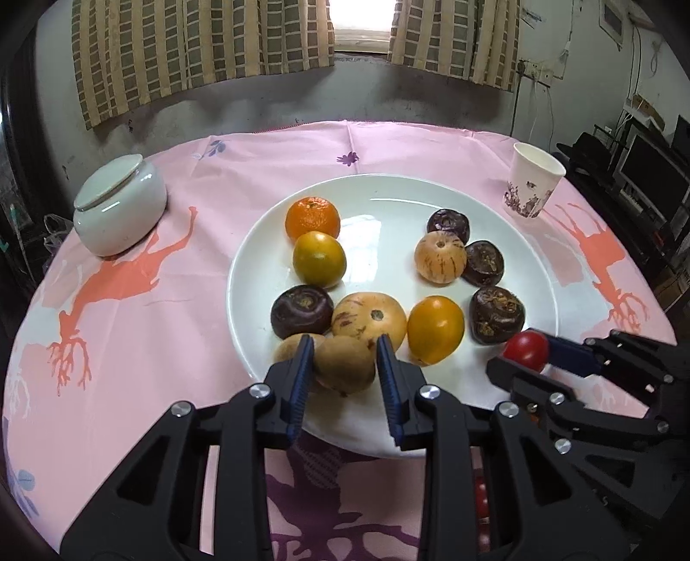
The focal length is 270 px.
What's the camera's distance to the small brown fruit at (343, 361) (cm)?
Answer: 10.1 centimeters, roughly.
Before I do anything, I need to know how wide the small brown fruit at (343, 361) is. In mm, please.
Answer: That'd be about 24 millimeters.
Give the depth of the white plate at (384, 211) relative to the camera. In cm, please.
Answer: 25.5 centimeters from the camera.
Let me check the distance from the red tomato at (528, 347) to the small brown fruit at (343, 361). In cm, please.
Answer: That's roughly 9.7 centimeters.
